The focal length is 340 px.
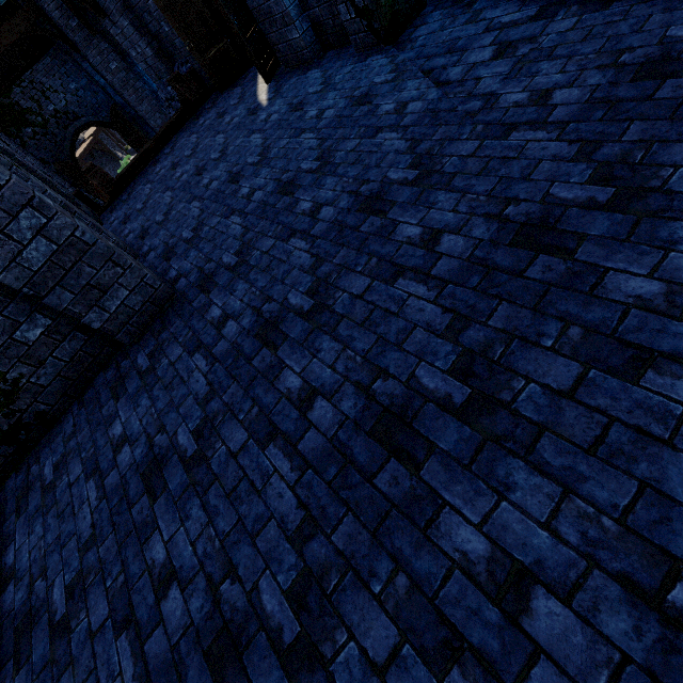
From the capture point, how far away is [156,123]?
50.0 ft

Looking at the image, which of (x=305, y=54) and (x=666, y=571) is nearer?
(x=666, y=571)

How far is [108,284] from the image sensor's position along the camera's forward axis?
12.1ft

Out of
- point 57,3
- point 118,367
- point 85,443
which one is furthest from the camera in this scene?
point 57,3

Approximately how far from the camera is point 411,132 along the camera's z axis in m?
3.39

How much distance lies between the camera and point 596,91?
2475 mm

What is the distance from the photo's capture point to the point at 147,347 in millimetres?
3916

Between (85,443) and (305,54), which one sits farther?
(305,54)

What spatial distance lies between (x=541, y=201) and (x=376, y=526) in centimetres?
225

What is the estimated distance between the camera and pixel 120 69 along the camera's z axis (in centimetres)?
1384

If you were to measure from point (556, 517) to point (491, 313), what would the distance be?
3.56ft

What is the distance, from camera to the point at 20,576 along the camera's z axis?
3.02 m

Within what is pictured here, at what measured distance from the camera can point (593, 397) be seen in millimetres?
1582

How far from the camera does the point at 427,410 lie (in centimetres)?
194

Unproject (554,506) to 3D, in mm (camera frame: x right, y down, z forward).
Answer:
(911, 706, 1462)

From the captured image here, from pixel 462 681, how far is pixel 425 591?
0.30 meters

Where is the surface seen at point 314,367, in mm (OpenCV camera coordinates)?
(-201, 193, 2518)

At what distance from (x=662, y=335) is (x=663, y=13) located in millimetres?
2732

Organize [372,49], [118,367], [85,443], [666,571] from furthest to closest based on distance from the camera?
[372,49], [118,367], [85,443], [666,571]

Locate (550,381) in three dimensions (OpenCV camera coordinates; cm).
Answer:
(104, 20, 170)

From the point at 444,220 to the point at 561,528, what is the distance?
2.07 metres

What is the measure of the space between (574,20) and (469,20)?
4.90ft

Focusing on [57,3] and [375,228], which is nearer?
[375,228]
